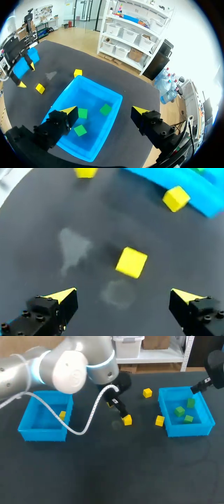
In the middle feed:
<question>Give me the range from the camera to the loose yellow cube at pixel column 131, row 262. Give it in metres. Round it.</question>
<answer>about 0.16 metres</answer>
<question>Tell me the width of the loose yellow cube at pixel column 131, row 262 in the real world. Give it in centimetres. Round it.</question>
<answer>about 3 centimetres</answer>
